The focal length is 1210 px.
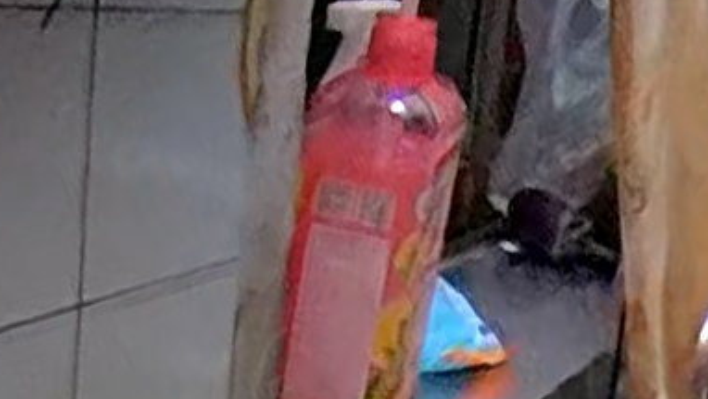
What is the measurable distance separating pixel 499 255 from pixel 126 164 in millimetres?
812

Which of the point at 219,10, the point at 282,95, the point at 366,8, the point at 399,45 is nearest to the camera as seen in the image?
the point at 219,10

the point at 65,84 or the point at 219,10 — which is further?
the point at 219,10

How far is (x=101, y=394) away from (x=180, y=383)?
43 millimetres

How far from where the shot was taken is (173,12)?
38.3 centimetres

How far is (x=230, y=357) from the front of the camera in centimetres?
45.7

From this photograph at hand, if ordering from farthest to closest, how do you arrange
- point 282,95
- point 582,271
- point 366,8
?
point 582,271, point 366,8, point 282,95

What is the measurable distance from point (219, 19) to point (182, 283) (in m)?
0.09

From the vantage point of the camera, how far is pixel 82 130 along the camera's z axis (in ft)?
1.17

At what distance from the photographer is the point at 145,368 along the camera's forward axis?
1.349 ft

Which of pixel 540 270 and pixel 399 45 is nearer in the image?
pixel 399 45

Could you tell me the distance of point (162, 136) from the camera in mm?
395

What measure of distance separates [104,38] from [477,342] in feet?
1.71

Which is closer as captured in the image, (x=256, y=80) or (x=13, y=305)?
(x=13, y=305)

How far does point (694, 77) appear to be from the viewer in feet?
3.02

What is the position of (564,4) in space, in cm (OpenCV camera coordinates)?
(20.5, -19.0, 117.6)

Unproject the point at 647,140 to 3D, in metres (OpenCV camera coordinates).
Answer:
(0.205, -0.041, 0.838)

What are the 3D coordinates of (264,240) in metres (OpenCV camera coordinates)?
(-0.035, 0.016, 0.466)

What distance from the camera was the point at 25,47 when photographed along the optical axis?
328mm

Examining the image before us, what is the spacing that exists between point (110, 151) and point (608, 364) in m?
0.61

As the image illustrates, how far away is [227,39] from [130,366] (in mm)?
114

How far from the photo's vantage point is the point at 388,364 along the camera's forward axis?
0.60 meters

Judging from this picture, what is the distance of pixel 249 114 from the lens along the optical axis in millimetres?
440
